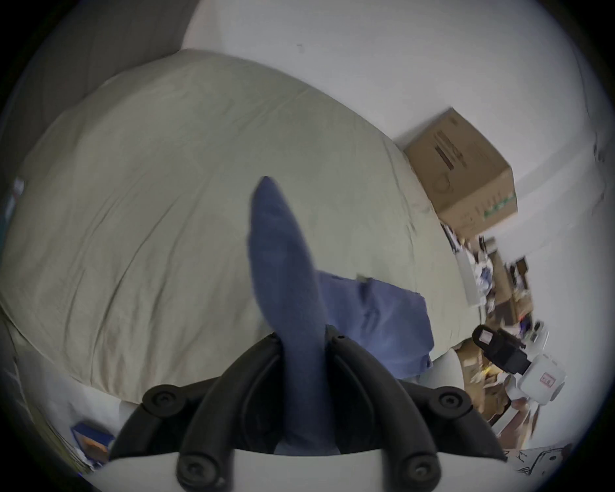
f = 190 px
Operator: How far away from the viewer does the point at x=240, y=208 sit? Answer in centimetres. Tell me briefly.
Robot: The z-distance from the camera to the point at x=240, y=208 is 24.9 centimetres.
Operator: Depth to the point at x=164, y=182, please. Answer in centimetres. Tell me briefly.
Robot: The distance from the camera to the point at x=164, y=182 is 20.0 centimetres.
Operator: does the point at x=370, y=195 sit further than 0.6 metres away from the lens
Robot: No.
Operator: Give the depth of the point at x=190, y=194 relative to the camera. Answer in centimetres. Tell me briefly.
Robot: From the viewpoint of this photo, the point at x=190, y=194 is 21.6 centimetres away.
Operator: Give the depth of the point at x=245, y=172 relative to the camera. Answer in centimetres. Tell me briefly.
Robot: In this image, the depth of the point at x=245, y=172 is roughly 28.0 centimetres.
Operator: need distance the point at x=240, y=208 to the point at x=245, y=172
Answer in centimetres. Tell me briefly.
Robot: The point at x=240, y=208 and the point at x=245, y=172 are 7.6 centimetres apart.
